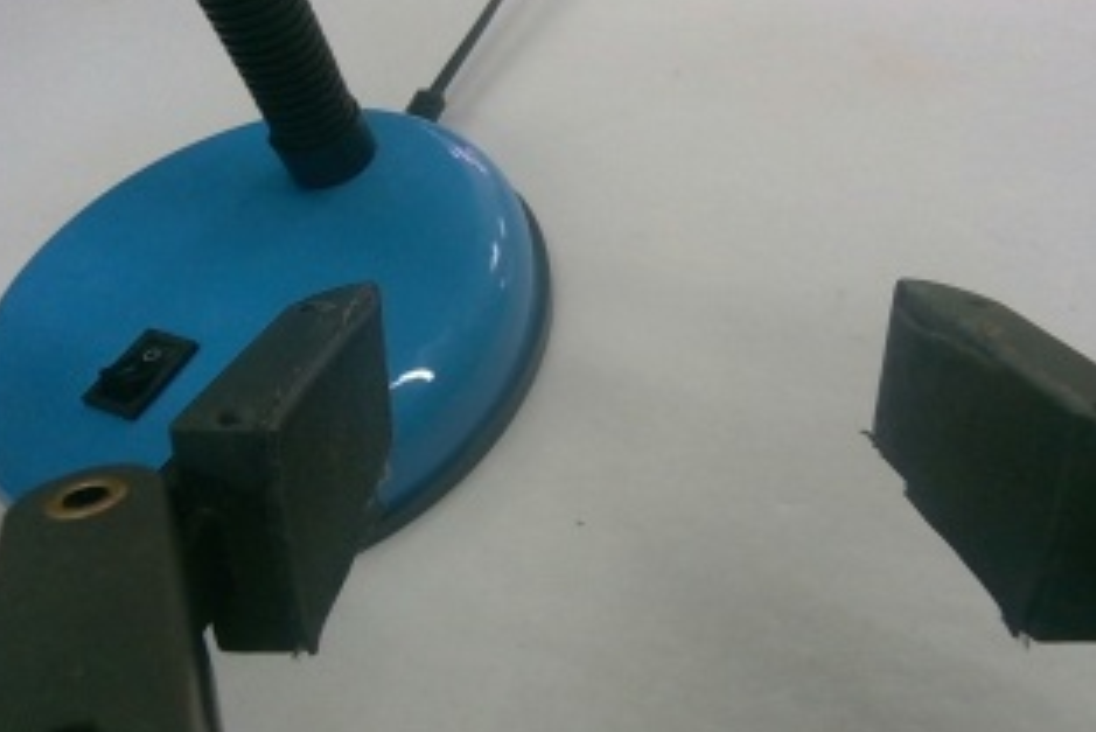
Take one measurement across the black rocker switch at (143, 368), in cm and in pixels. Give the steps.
True size: about 2.1 cm
Edges: (103, 409), (175, 337)
Apparent size = sqrt((175 - 103)^2 + (409 - 337)^2) = 102 px
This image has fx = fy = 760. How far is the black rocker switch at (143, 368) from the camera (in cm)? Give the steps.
Distance = focal length * true size / apparent size = 760 * 2.1 / 102 = 15.6 cm
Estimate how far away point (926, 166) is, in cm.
20.9
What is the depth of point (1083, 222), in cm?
18.9
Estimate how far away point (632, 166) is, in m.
0.226
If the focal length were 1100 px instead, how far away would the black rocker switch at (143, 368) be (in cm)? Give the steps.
Distance = focal length * true size / apparent size = 1100 * 2.1 / 102 = 22.6 cm
